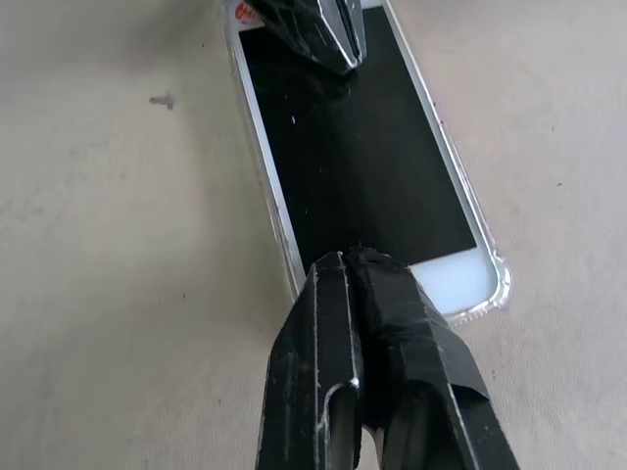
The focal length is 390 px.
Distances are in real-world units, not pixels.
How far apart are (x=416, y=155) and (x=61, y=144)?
0.394 ft

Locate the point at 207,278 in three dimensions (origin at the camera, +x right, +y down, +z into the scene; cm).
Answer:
(-3.1, 1.3, 11.7)

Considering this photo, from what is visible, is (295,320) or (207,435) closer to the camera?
(295,320)

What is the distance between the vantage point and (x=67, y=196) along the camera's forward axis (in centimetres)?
12.6

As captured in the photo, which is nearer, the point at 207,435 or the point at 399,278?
the point at 399,278

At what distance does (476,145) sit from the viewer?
0.441 feet

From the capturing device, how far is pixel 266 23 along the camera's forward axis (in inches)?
4.96

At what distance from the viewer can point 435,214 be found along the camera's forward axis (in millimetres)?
114

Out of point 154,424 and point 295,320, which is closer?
point 295,320

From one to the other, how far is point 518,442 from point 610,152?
103 millimetres

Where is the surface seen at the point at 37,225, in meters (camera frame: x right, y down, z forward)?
(-0.087, -0.003, 0.123)

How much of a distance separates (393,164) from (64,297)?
4.23 inches

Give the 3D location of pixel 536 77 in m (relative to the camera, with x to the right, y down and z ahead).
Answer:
(0.086, -0.059, 0.145)

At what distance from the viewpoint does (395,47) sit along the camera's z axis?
0.131 meters

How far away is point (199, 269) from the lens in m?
0.117

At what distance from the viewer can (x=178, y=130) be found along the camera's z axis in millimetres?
133

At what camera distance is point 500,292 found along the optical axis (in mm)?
111

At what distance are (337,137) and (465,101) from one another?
5.6 cm

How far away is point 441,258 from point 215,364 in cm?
7.1

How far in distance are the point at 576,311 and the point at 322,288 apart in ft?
0.296

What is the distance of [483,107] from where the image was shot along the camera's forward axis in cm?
14.0
